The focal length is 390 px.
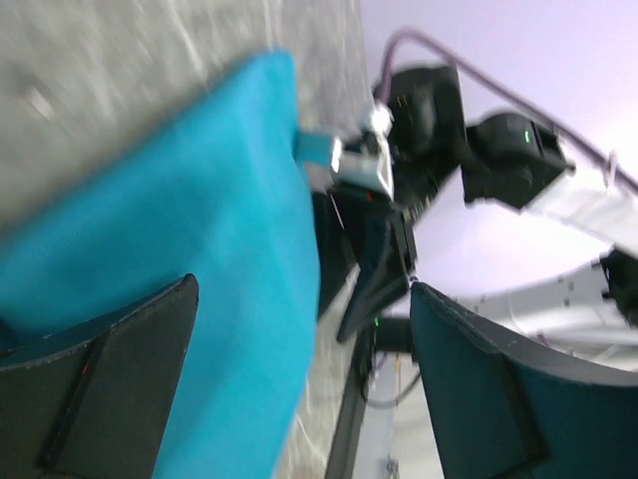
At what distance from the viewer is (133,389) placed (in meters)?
0.10

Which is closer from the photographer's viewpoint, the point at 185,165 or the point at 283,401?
the point at 185,165

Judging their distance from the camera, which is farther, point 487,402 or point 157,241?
point 157,241

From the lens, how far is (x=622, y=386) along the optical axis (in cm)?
4.6

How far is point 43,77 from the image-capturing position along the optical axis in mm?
120

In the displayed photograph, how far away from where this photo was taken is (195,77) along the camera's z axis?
0.641ft

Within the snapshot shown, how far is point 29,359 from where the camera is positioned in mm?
70

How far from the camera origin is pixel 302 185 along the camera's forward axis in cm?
29.6

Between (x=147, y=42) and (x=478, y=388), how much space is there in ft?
0.57

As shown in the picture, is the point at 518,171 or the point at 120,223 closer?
the point at 120,223

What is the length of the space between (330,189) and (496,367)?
25.8 centimetres

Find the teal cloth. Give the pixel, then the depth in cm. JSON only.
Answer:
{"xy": [200, 250], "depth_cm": 17.1}

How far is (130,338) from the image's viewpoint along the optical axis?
97 millimetres

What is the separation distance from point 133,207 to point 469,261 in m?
0.83

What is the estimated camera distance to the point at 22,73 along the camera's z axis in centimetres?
11.4

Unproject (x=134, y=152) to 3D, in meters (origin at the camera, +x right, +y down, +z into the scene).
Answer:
(-0.074, -0.036, 0.156)

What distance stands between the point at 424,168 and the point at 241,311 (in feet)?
0.74

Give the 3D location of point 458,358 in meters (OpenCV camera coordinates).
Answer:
(0.035, 0.029, 0.097)
